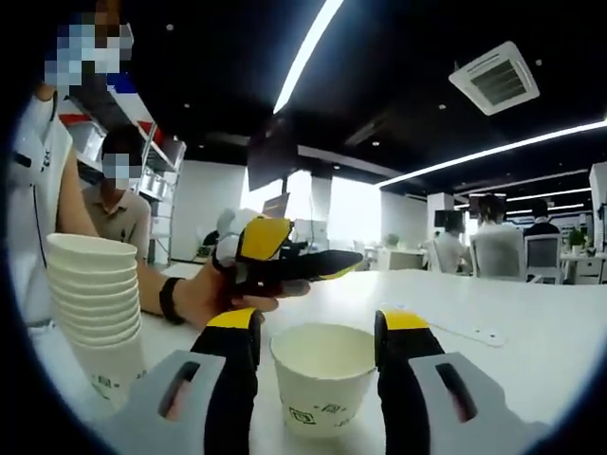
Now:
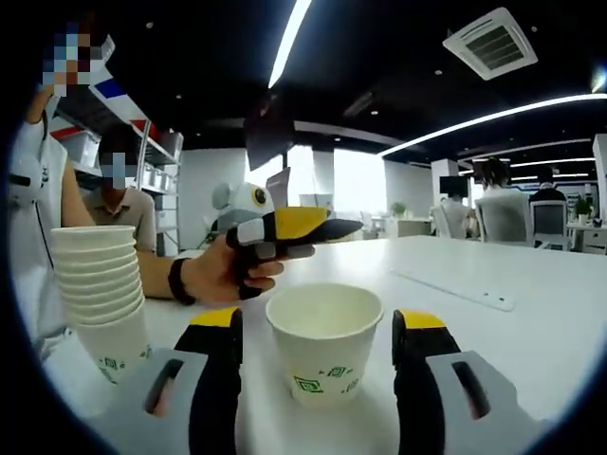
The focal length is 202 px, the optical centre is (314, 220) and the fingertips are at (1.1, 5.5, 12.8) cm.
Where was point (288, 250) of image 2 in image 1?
[282, 285]
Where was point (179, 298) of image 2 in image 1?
[168, 316]
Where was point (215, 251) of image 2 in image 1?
[207, 275]
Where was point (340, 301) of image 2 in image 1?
[338, 344]
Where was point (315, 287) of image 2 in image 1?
[315, 328]
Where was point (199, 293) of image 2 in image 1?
[189, 314]
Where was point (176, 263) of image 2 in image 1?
[170, 282]
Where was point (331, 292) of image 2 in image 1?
[330, 335]
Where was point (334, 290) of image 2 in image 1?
[333, 334]
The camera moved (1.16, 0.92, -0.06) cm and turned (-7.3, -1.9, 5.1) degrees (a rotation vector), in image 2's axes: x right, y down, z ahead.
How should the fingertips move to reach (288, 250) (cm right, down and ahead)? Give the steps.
In image 1: (282, 285)
Lens distortion: too large to triangulate
Estimated depth: about 23.7 cm
Right of the camera = (x - centre x) * depth / focal length = (288 - 314) * 23.7 / 202 = -3.1 cm
Down from the camera = (y - centre y) * depth / focal length = (250 - 220) * 23.7 / 202 = 3.5 cm
Offset = (right, down, depth) - fingertips = (-3.1, 3.5, 23.7) - (1.1, 5.5, 12.8) = (-4.2, -2.0, 10.9) cm
Between the fingers? no
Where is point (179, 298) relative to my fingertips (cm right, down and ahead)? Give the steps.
In image 1: (168, 316)
Lens distortion: too large to triangulate
Estimated depth: about 23.3 cm
Right of the camera: about -20.0 cm
Down from the camera: about 11.6 cm
Offset = (right, down, depth) - fingertips = (-20.0, 11.6, 23.3) - (1.1, 5.5, 12.8) = (-21.1, 6.1, 10.5) cm
Between the fingers? no
